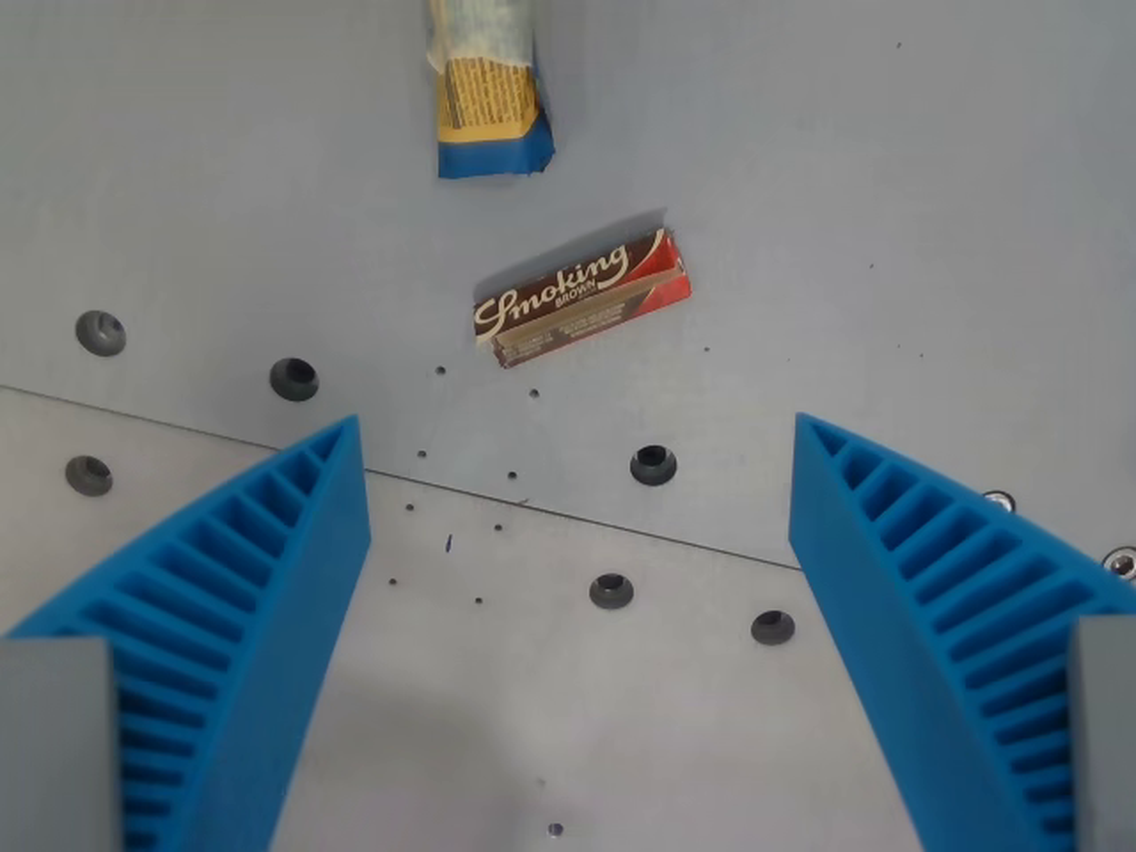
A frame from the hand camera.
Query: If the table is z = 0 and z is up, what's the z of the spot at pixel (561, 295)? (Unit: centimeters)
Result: 1.7
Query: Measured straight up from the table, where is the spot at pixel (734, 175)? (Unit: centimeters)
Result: 0.0
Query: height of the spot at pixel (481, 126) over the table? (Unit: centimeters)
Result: 2.5
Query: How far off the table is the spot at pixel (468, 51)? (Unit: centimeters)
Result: 2.7
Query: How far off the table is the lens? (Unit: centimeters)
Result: 37.1
